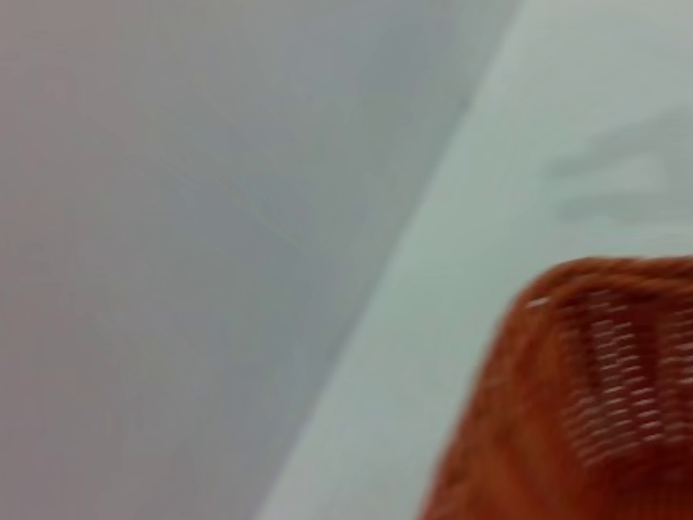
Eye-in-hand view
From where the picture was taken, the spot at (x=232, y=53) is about 41cm away.
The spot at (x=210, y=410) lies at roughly 41cm from the camera.
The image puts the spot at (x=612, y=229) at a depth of 51cm.
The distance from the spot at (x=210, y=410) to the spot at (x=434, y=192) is 21cm.
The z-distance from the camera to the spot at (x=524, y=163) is 56cm.
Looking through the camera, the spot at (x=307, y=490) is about 45cm away.
